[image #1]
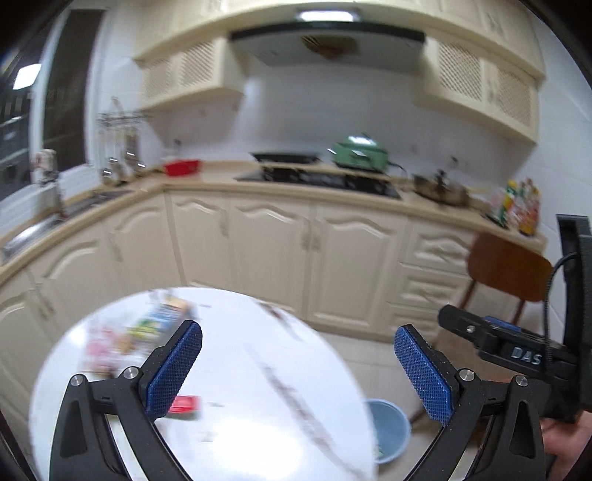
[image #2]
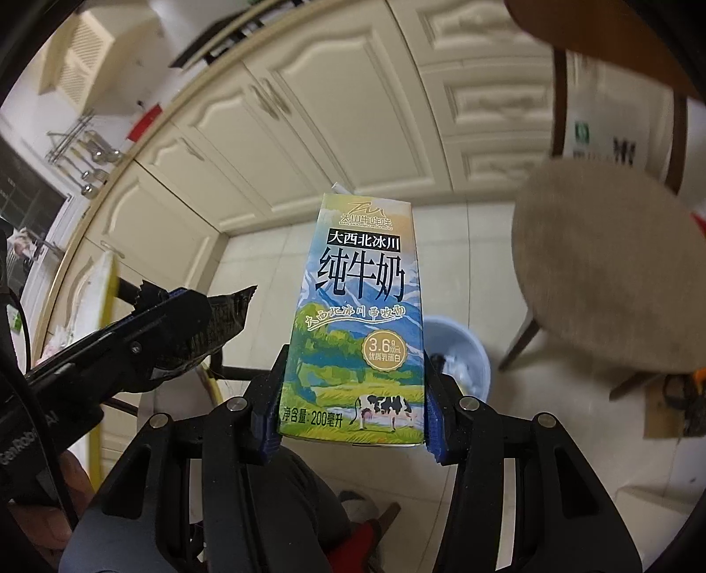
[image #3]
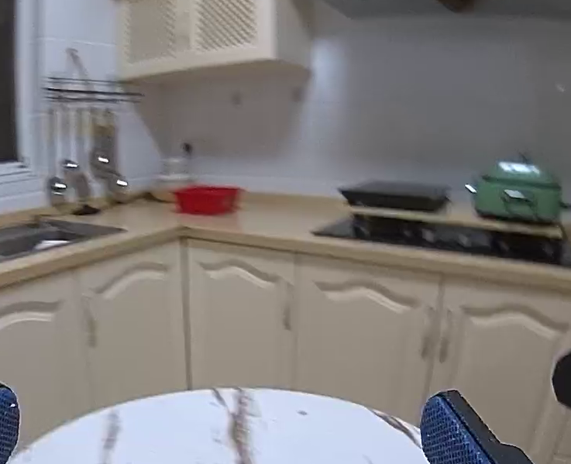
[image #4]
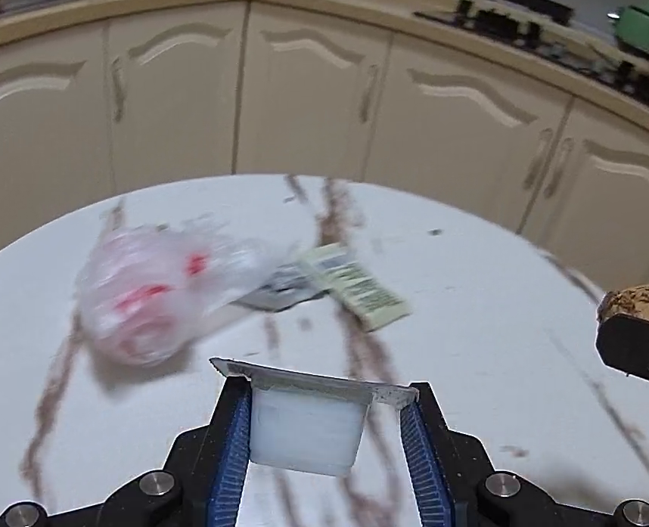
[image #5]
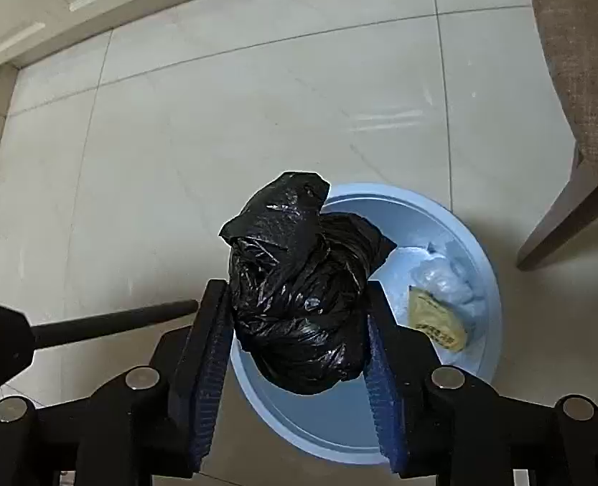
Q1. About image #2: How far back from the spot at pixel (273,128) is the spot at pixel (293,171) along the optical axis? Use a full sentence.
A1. Compared with the spot at pixel (273,128), the spot at pixel (293,171) is farther from the lens by 17.9 centimeters.

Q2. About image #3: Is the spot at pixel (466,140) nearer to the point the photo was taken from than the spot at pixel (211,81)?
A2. yes

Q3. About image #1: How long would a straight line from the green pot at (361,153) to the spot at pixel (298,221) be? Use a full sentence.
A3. The actual distance between the green pot at (361,153) and the spot at pixel (298,221) is close to 41.8 centimeters.

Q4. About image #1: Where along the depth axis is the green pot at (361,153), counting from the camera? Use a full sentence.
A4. Looking through the camera, the green pot at (361,153) is about 89.9 centimeters away.

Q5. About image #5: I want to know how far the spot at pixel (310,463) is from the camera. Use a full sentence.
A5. The estimated depth of the spot at pixel (310,463) from the camera is 63.1 centimeters.

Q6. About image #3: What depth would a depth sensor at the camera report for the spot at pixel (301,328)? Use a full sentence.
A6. From where the picture was taken, the spot at pixel (301,328) is about 154.2 centimeters away.

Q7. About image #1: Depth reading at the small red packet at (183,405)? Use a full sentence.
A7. The small red packet at (183,405) sits 22.2 centimeters from the camera.

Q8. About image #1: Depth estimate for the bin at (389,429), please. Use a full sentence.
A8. The bin at (389,429) is at a depth of 68.6 centimeters.

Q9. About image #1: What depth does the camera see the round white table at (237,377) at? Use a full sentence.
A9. The distance between the lens and the round white table at (237,377) is 27.1 centimeters.

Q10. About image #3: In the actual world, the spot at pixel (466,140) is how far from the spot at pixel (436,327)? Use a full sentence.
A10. distance from the spot at pixel (466,140) to the spot at pixel (436,327) is roughly 76.5 centimeters

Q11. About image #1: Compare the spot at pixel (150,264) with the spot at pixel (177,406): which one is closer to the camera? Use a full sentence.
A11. When the spot at pixel (150,264) and the spot at pixel (177,406) are compared by distance to the camera, the closer is the spot at pixel (177,406).

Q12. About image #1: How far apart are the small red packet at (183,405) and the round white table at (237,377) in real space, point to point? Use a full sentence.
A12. distance from the small red packet at (183,405) to the round white table at (237,377) is roughly 8.2 centimeters

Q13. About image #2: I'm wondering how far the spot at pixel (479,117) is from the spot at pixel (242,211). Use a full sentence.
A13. A string stretched from the spot at pixel (242,211) to the spot at pixel (479,117) would measure 104.4 centimeters.

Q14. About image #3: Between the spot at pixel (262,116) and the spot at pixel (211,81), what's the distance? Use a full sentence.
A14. The spot at pixel (262,116) and the spot at pixel (211,81) are 31.8 centimeters apart.

